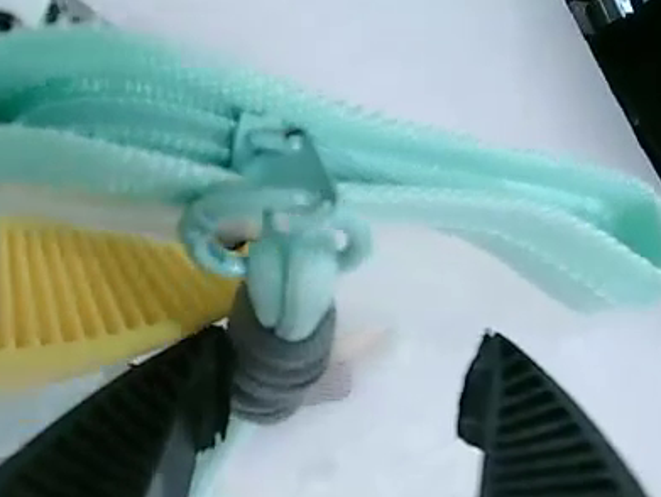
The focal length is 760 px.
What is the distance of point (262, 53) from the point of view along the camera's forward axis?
376 millimetres

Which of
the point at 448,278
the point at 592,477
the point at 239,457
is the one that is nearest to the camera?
the point at 592,477

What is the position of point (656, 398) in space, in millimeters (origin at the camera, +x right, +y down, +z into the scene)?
(174, 80, 425)

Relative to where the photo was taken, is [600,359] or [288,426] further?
[600,359]

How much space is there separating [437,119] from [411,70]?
31 millimetres

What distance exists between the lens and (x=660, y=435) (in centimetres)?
41.7

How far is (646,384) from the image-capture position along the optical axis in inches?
16.71

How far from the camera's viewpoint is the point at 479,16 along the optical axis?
0.463 m

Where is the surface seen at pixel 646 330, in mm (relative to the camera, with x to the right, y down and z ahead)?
(175, 45, 439)

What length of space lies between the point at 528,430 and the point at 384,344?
246 mm

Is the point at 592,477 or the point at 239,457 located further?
the point at 239,457

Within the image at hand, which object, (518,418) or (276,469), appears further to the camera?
(276,469)

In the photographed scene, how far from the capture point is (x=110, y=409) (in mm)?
111

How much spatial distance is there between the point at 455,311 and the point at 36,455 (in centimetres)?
29.9

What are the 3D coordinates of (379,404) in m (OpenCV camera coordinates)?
(0.022, 0.069, 0.343)

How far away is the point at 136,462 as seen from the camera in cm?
9.9

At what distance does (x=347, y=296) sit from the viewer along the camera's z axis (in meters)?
0.353

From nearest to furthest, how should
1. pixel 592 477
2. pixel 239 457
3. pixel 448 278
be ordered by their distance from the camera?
pixel 592 477
pixel 239 457
pixel 448 278

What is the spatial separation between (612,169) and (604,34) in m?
0.287

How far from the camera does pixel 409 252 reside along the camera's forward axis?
379mm

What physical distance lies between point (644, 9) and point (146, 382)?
66.4 cm

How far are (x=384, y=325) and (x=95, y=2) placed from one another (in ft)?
0.654

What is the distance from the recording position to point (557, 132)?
46.0 centimetres
